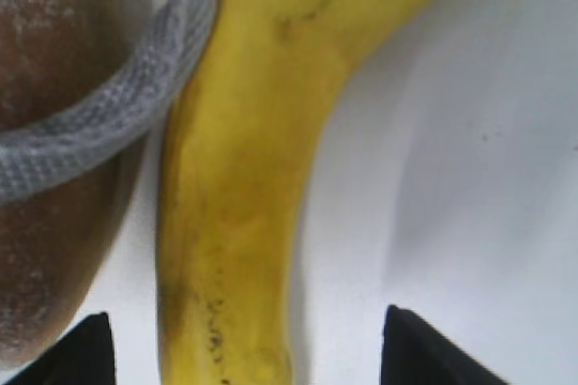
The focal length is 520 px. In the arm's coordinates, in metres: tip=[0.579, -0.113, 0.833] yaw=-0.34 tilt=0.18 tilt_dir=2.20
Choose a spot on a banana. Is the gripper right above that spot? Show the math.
Banana: pixel (228, 268)
Going straight down, the gripper lands at: (247, 340)
Gap right in the image ≈ -0.004 m
Gap up in the image ≈ 0.018 m
Image right, in the arm's axes = (cos(yaw), sin(yaw)) = (cos(-0.34), sin(-0.34)) = (0.943, -0.333)
Image up, in the arm's axes = (-sin(yaw), cos(yaw)) = (0.333, 0.943)
Move = gap right * image right + gap up * image up = -0.004 * (0.943, -0.333) + 0.018 * (0.333, 0.943) = (0.002, 0.018) m
New position = tip + move = (0.579, -0.113) + (0.002, 0.018) = (0.581, -0.095) m
Distance to move = sqrt(0.002^2 + 0.018^2) = 0.018 m
Lined up (within 0.02 m)? 0.018 < 0.02, so yes
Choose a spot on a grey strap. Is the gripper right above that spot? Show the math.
Grey strap: pixel (57, 144)
Going straight down, the gripper lands at: (247, 340)
Gap right in the image ≈ -0.023 m
Gap up in the image ≈ 0.051 m
Image right, in the arm's axes = (cos(yaw), sin(yaw)) = (cos(-0.34), sin(-0.34)) = (0.943, -0.333)
Image up, in the arm's axes = (-sin(yaw), cos(yaw)) = (0.333, 0.943)
Move = gap right * image right + gap up * image up = -0.023 * (0.943, -0.333) + 0.051 * (0.333, 0.943) = (-0.005, 0.056) m
New position = tip + move = (0.579, -0.113) + (-0.005, 0.056) = (0.574, -0.057) m
Distance to move = sqrt((-0.005)^2 + 0.056^2) = 0.056 m
Lined up (within 0.02 m)? 0.056 >= 0.02, so no
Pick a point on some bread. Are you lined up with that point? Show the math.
Bread: pixel (3, 236)
Going straight down, the gripper lands at: (247, 340)
Gap right in the image ≈ -0.043 m
Gap up in the image ≈ 0.031 m
Image right, in the arm's axes = (cos(yaw), sin(yaw)) = (cos(-0.34), sin(-0.34)) = (0.943, -0.333)
Image up, in the arm's axes = (-sin(yaw), cos(yaw)) = (0.333, 0.943)
Move = gap right * image right + gap up * image up = -0.043 * (0.943, -0.333) + 0.031 * (0.333, 0.943) = (-0.030, 0.044) m
New position = tip + move = (0.579, -0.113) + (-0.030, 0.044) = (0.549, -0.069) m
Distance to move = sqrt((-0.030)^2 + 0.044^2) = 0.053 m
Lined up (within 0.02 m)? 0.053 >= 0.02, so no
